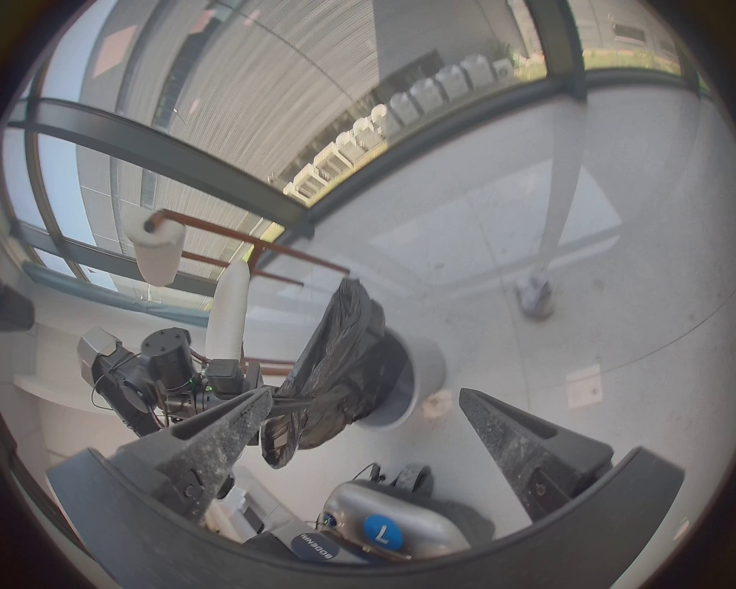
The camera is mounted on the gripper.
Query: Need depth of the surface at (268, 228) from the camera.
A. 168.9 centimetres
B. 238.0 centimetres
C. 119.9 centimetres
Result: C
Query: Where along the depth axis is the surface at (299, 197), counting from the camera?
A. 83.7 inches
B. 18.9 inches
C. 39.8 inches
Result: C
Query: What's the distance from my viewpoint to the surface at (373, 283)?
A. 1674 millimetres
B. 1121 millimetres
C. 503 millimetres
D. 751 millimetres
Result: D
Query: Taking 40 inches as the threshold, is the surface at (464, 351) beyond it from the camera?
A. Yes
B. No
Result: B
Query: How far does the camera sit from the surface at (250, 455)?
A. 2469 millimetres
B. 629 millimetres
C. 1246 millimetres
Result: C
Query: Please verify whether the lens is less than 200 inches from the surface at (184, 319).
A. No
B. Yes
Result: B
